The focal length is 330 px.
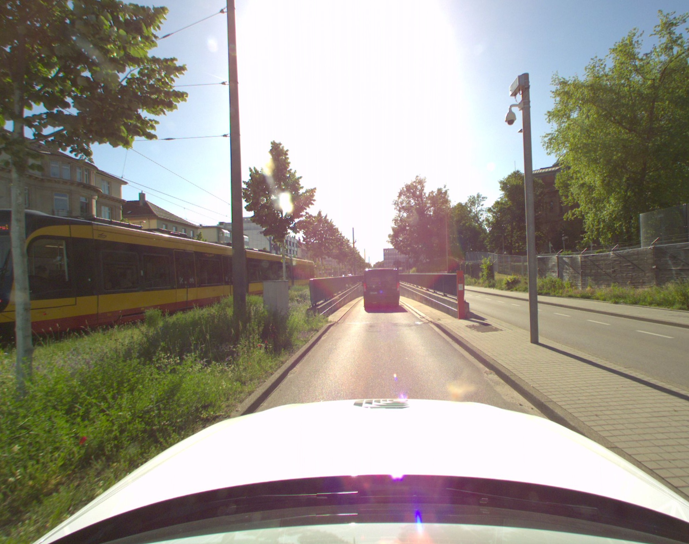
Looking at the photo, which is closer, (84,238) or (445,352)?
(445,352)

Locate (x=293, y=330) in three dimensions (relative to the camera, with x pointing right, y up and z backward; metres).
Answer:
(-1.07, -1.27, -7.51)

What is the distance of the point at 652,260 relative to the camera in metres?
12.5

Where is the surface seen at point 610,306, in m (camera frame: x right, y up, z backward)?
(10.54, -1.34, -12.16)

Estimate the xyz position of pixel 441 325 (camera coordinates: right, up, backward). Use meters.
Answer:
(2.89, -1.55, -9.53)

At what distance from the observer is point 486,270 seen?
106 feet

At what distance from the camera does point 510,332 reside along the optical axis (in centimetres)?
742

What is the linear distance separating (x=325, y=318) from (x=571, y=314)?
9.15 m

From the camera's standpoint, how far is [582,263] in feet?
56.7

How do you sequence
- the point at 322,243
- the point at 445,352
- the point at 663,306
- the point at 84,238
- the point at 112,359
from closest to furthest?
the point at 112,359
the point at 445,352
the point at 84,238
the point at 663,306
the point at 322,243

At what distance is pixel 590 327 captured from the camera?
27.7 ft

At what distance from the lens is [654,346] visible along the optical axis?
6.08 metres

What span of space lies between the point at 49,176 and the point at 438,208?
6566cm

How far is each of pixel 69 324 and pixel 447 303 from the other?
11854mm

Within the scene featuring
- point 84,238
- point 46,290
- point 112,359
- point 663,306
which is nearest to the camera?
point 112,359

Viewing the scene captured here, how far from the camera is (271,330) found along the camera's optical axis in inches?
308

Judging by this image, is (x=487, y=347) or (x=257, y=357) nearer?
(x=257, y=357)

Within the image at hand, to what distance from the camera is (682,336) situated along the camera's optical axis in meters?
6.84

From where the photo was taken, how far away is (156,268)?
511 inches

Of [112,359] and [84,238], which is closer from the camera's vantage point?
[112,359]

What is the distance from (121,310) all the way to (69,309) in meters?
1.79

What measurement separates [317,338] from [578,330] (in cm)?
664

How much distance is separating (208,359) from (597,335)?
8.28 meters
